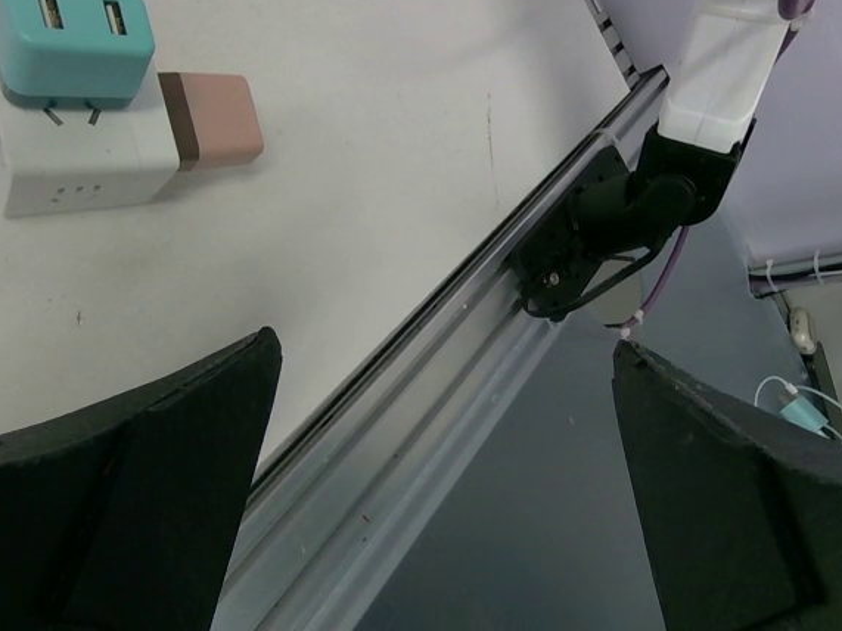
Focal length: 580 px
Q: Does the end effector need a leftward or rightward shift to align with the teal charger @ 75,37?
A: Left
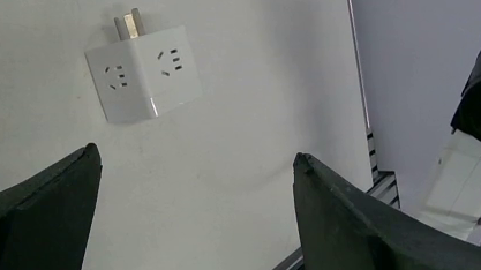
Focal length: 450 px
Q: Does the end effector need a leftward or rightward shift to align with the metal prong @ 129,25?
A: Left
